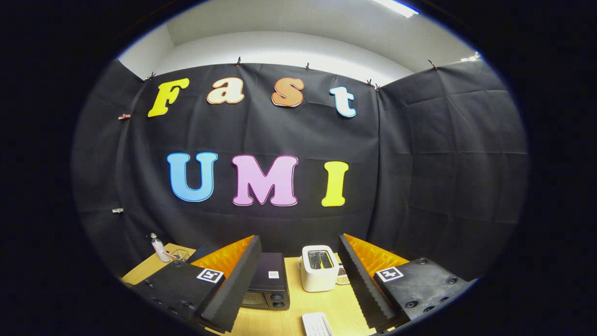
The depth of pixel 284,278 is 13.0 inches.
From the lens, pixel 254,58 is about 33.5 inches away.
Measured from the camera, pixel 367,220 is 37.9 inches away.
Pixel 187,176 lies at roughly 28.5 inches from the camera.
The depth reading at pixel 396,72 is 44.9 inches.
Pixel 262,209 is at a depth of 32.1 inches.
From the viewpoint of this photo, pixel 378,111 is 39.9 inches away.
